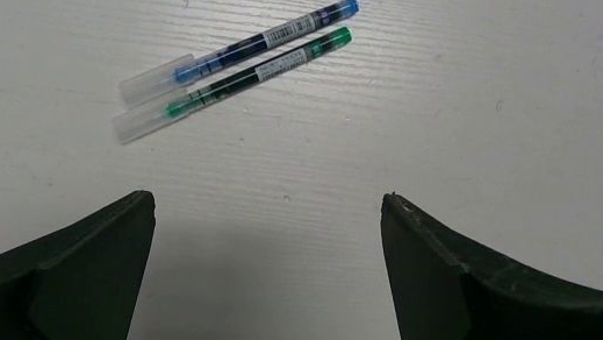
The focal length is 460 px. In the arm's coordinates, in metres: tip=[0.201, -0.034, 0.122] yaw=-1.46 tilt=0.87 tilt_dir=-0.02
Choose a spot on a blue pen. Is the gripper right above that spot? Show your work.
Blue pen: pixel (178, 73)
Spot straight below the gripper: (244, 176)
Gap right in the picture: about -0.036 m
Gap up in the picture: about 0.056 m
Picture right, in the arm's axes = (cos(yaw), sin(yaw)) = (cos(-1.46), sin(-1.46)) = (0.111, -0.994)
Picture up, in the arm's axes = (-sin(yaw), cos(yaw)) = (0.994, 0.111)
Move = gap right * picture right + gap up * picture up = -0.036 * (0.111, -0.994) + 0.056 * (0.994, 0.111) = (0.052, 0.042) m
Target = tip + move = (0.201, -0.034) + (0.052, 0.042) = (0.253, 0.008) m
Length of the move = sqrt(0.052^2 + 0.042^2) = 0.067 m
Lined up (within 0.02 m)? 0.067 >= 0.02, so no
